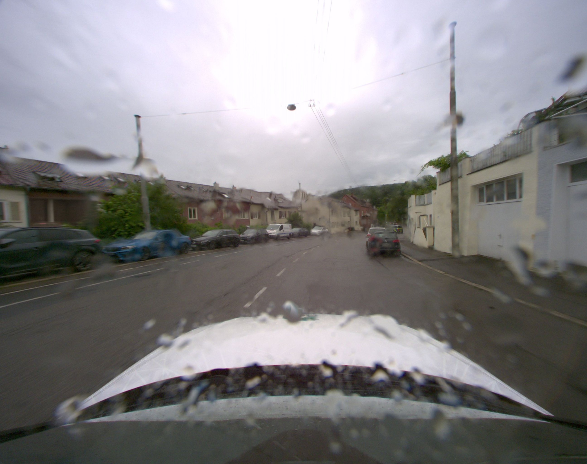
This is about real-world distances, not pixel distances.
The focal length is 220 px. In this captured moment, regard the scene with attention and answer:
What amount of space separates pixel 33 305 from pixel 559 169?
524 inches

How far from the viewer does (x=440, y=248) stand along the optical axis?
12.7m

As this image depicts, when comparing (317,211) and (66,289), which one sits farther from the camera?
(317,211)

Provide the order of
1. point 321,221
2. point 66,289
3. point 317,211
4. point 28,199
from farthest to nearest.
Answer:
1. point 317,211
2. point 321,221
3. point 28,199
4. point 66,289

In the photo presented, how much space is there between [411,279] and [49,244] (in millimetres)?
11486

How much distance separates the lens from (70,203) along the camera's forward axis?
17.4 m

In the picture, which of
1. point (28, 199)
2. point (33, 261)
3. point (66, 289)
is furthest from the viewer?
point (28, 199)

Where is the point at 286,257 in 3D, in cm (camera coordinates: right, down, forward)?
(-59, 141, 1162)

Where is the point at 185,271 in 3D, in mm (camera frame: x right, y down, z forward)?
(-4181, 1482, 8184)

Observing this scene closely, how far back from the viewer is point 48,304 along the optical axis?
462cm

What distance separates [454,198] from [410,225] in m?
15.9

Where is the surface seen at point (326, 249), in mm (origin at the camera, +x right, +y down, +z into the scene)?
(2133, 1369, 16370)

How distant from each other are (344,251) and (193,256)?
9610 millimetres

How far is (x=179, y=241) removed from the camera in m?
12.4

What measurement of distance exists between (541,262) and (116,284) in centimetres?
1223

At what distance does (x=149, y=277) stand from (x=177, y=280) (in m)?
1.29

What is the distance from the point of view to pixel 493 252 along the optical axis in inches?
351

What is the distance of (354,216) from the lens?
60971 millimetres

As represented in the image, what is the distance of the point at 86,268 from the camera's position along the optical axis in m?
7.96

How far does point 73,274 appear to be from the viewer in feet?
24.9

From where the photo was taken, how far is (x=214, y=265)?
368 inches

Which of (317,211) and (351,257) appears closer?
(351,257)

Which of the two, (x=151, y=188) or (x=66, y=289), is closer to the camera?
(x=66, y=289)
